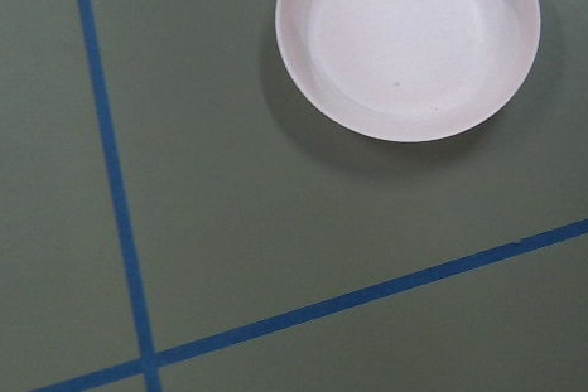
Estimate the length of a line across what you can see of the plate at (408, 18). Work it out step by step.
Actual span ≈ 20.7 cm
Opposite edges: (275, 21), (539, 21)
Span in pixels = 539 - 275 = 264 px
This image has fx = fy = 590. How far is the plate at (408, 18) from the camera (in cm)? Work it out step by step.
Distance = focal length * actual span / span in pixels = 590 * 20.7 / 264 = 46.3 cm
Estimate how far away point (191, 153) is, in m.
0.443
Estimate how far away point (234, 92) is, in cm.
45.6
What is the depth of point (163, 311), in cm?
41.3
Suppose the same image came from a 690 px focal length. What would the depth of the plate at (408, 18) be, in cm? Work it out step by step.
Distance = focal length * actual span / span in pixels = 690 * 20.7 / 264 = 54.1 cm
